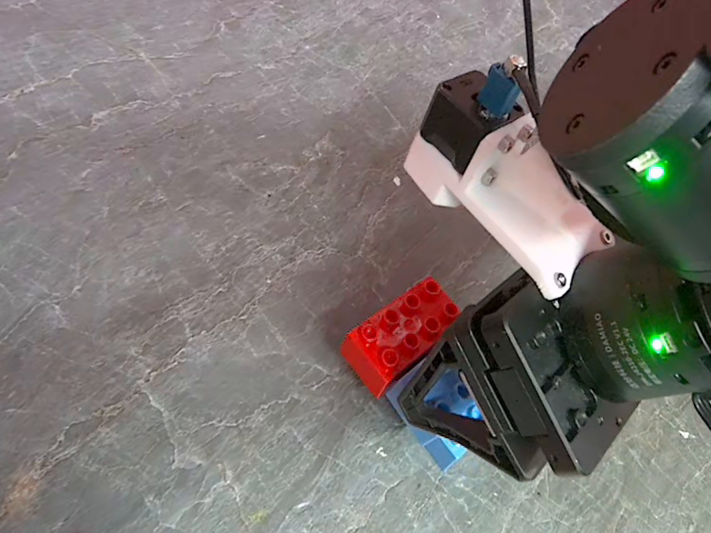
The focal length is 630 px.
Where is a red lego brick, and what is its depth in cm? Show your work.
Location: (383, 348)
Endpoints: (357, 372), (443, 289)
Size in pixels = √((443 − 357)² + (372 − 289)²) = 120 px
Real size ≈ 6.6 cm
Depth = focal length × real size ÷ size in pixels = 630 × 6.6 ÷ 120 = 34.6 cm
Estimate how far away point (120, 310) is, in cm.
32.8
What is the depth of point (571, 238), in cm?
25.0
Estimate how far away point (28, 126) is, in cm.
37.2
